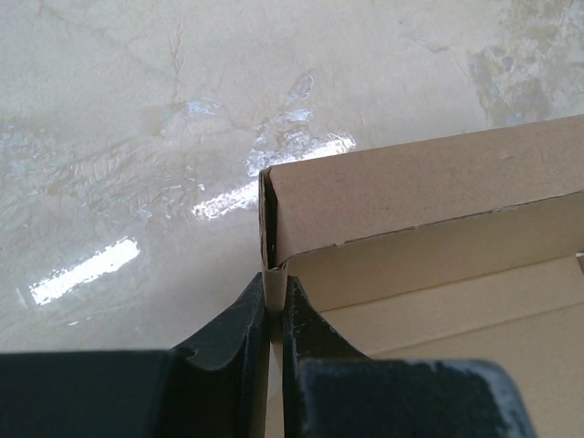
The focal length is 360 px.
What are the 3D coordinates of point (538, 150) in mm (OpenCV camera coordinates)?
(70, -21, 103)

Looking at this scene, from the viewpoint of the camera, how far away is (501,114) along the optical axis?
314 millimetres

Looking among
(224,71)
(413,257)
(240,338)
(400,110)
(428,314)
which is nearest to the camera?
(240,338)

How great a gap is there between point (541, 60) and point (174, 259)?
36.9cm

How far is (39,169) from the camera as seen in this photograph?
0.226 metres

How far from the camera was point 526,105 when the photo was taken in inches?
12.63

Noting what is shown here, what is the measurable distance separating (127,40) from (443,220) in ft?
0.829

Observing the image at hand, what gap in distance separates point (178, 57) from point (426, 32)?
20.6cm

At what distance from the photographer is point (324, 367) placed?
0.107 ft

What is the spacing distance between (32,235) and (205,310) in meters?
0.119

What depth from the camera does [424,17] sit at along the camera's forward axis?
0.302 meters

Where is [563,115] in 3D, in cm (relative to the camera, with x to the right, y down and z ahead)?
(24.9, -10.0, 33.0)

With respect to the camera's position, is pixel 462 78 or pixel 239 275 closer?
pixel 239 275

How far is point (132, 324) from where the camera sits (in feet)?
0.764

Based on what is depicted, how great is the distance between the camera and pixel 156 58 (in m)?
0.248

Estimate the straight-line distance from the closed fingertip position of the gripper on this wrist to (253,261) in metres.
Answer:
0.108

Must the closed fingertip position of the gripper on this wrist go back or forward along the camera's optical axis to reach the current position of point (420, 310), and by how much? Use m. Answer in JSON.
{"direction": "forward", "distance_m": 0.062}

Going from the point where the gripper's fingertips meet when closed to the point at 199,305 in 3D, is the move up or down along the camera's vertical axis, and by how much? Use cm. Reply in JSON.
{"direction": "down", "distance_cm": 3.3}

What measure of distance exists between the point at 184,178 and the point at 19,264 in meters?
0.114

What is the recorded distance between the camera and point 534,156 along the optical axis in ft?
0.332

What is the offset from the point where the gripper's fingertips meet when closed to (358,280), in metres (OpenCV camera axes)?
(0.039, 0.005, 0.033)

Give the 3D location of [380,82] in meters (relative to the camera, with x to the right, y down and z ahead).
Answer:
(0.068, -0.113, 0.288)

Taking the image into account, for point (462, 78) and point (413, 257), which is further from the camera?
point (462, 78)

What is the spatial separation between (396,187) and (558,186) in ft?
0.146

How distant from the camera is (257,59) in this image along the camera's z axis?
0.265m

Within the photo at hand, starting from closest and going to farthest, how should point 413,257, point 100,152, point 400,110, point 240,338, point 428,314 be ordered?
point 240,338 → point 413,257 → point 428,314 → point 100,152 → point 400,110
